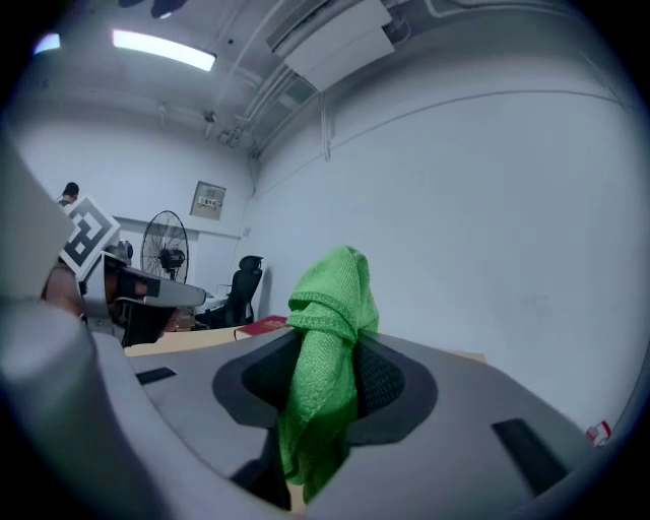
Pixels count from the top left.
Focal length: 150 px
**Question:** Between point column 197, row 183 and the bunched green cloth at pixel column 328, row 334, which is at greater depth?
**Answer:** Point column 197, row 183

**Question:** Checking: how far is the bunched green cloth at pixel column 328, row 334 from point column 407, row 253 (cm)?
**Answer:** Approx. 78.1cm

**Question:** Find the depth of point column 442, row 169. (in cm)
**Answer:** Approx. 63.6cm

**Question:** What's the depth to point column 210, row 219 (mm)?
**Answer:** Approx. 2000mm

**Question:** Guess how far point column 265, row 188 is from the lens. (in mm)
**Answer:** Approx. 2047mm

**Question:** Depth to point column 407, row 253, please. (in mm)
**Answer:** Approx. 738mm

